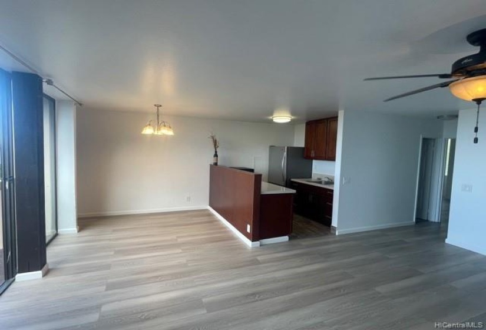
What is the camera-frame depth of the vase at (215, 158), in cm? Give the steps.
Opposite edges: (216, 150), (215, 165)
Physical size parallel to the image plane ≈ 34.7 cm
Size in pixels = √((216 − 215)² + (165 − 150)²) = 15 px
Focal length ≈ 240 px
Depth = focal length × physical size ÷ size in pixels = 240 × 34.7 ÷ 15 = 555.2 cm
